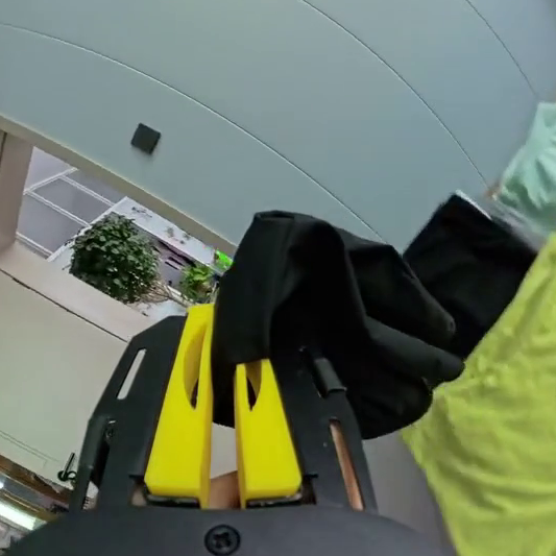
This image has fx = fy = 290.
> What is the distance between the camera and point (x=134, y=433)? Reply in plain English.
The image puts point (x=134, y=433) at a depth of 5.9 cm.
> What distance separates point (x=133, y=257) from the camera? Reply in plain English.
The scene depth at point (x=133, y=257) is 220.0 cm.
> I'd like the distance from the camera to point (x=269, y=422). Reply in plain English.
The range from the camera to point (x=269, y=422) is 6.9 cm.
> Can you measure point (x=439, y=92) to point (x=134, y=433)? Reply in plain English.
A straight line from point (x=439, y=92) to point (x=134, y=433) would be 120.6 cm long.
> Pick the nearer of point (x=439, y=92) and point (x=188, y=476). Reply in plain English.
Of point (x=439, y=92) and point (x=188, y=476), nearest the camera position is point (x=188, y=476).
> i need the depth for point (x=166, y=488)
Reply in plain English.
The estimated depth of point (x=166, y=488) from the camera is 5.0 cm.
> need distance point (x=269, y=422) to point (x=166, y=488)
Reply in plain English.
Taking depth into account, point (x=269, y=422) and point (x=166, y=488) are 3.1 cm apart.
